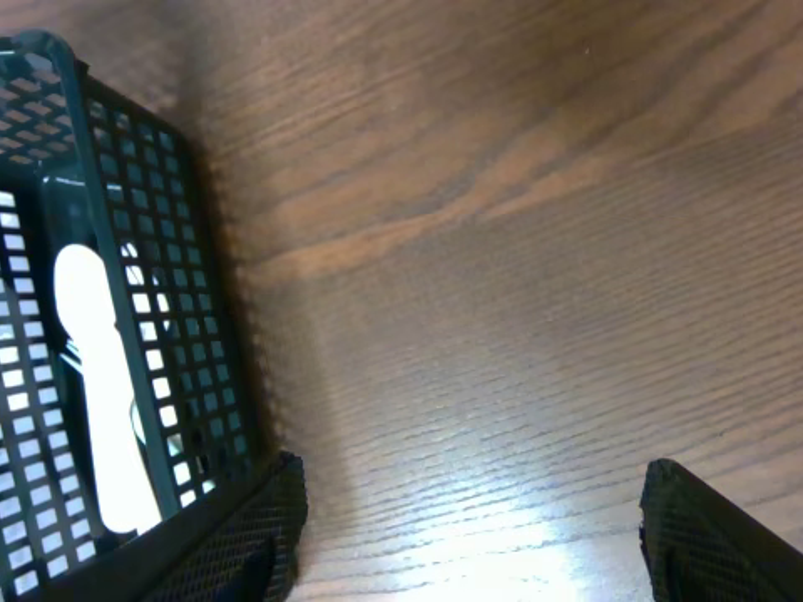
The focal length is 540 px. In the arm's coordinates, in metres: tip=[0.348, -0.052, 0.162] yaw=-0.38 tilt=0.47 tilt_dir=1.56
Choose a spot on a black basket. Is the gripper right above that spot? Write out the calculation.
Black basket: pixel (67, 173)
Spot straight below the gripper: (536, 373)
Gap right in the image ≈ -0.263 m
Gap up in the image ≈ 0.107 m
Image right, in the arm's axes = (cos(yaw), sin(yaw)) = (cos(-0.38), sin(-0.38)) = (0.929, -0.371)
Image up, in the arm's axes = (-sin(yaw), cos(yaw)) = (0.371, 0.929)
Move = gap right × image right + gap up × image up = -0.263 × (0.929, -0.371) + 0.107 × (0.371, 0.929) = (-0.205, 0.197) m
Target = tip + move = (0.348, -0.052) + (-0.205, 0.197) = (0.143, 0.145) m
Distance to move = √((-0.205)² + 0.197²) = 0.284 m
Lined up (within 0.02 m)? 0.284 ≥ 0.02, so no
